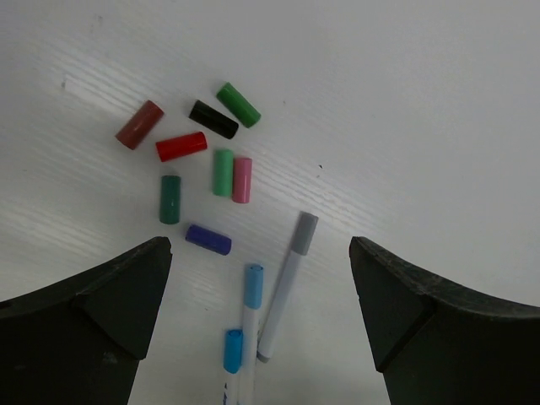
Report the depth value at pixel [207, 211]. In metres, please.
around 0.225 m
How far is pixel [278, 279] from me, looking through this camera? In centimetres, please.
around 25.5 cm
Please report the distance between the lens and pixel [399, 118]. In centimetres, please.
around 25.8 cm
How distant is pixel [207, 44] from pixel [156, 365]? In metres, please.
around 0.223 m
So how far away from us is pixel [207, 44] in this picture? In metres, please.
around 0.202 m
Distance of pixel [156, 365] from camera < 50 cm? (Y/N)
Y
